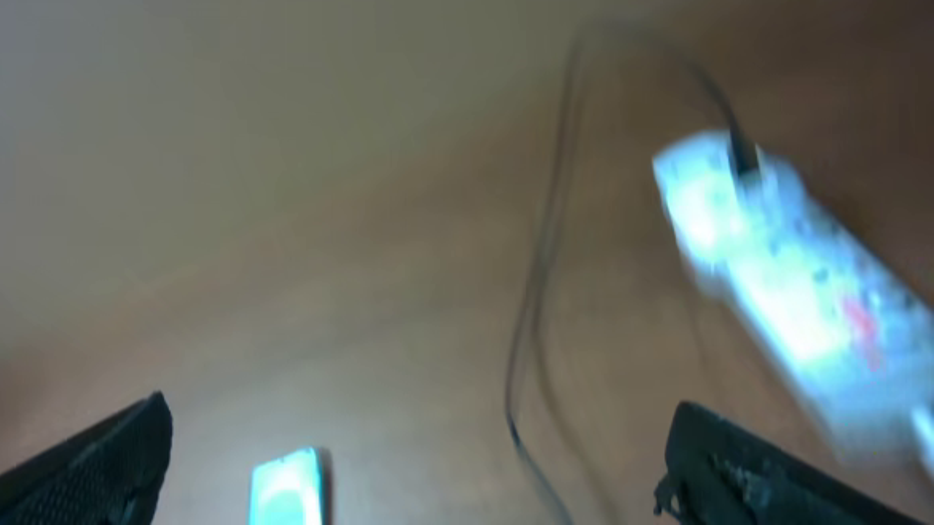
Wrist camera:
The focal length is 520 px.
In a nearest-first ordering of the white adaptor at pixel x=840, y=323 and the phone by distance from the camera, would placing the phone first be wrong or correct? wrong
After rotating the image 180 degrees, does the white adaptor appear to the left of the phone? yes
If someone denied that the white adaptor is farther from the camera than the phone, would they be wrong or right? right
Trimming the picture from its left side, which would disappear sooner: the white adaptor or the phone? the phone
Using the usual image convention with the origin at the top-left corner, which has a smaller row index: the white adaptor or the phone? the white adaptor
